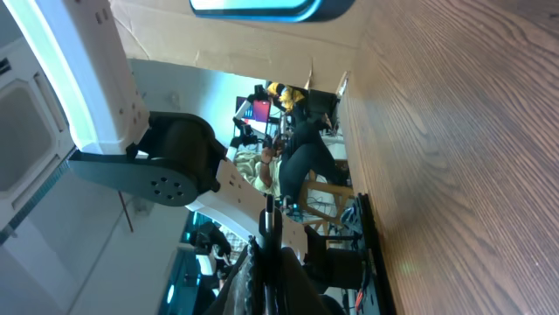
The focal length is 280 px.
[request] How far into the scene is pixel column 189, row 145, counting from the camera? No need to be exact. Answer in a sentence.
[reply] The depth is 1 foot.
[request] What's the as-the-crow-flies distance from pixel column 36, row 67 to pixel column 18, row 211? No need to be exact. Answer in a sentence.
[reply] I'd say 4 feet.
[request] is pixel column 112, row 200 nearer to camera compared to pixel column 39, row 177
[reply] no
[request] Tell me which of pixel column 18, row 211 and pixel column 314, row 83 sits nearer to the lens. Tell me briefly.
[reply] Closer: pixel column 314, row 83
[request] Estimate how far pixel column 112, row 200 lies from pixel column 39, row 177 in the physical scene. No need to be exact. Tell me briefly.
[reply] Just about 6 feet.
